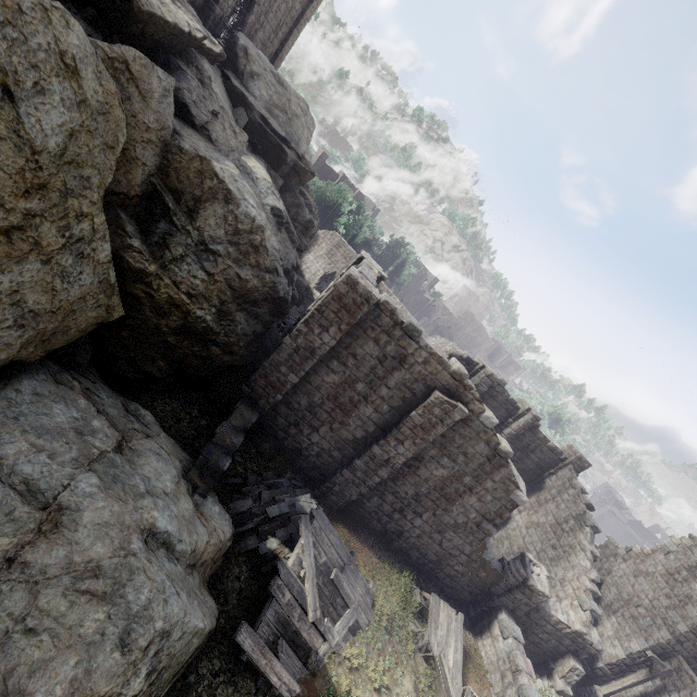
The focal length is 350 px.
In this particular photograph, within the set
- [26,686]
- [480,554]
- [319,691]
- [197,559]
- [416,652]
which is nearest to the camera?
[26,686]

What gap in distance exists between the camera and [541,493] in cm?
2320

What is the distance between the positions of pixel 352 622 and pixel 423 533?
5234 mm

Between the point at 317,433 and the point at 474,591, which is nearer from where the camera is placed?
the point at 317,433

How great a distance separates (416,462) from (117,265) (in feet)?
38.2

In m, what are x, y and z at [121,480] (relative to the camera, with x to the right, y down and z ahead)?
(-4.72, 2.75, 7.24)

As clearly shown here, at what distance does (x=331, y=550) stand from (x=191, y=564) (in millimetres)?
4659

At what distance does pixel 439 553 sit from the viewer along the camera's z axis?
49.5 feet

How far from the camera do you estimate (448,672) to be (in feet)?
37.4

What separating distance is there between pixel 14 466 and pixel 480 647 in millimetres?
17730

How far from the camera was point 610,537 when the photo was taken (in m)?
24.0

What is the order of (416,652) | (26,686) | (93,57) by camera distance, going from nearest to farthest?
(26,686) < (93,57) < (416,652)

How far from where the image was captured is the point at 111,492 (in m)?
6.80

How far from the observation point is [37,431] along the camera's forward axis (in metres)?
6.69

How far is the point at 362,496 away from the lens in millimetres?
14344

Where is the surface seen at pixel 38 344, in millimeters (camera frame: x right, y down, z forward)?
(-6262, -77, 7043)

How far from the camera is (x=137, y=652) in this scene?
546cm

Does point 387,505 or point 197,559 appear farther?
point 387,505

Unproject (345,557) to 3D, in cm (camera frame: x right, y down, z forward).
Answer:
(-9, 671, 1121)

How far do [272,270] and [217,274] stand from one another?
182 centimetres

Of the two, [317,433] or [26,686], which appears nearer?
[26,686]

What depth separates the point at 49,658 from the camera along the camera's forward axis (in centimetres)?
485

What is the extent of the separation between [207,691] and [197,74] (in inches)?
693
